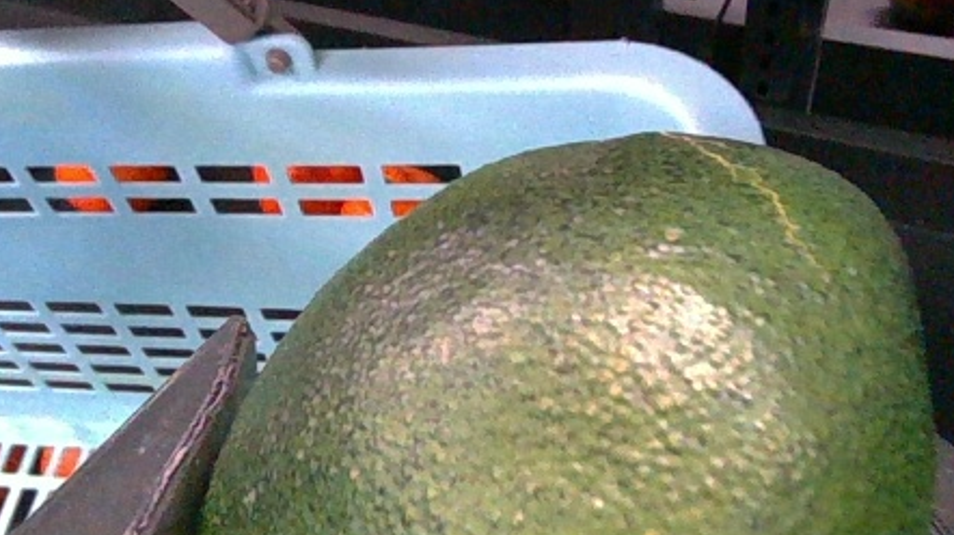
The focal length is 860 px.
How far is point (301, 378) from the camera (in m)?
0.070
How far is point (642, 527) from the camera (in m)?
0.056
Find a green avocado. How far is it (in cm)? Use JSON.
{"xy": [588, 417], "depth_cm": 5.9}
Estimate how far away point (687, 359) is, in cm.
6.1
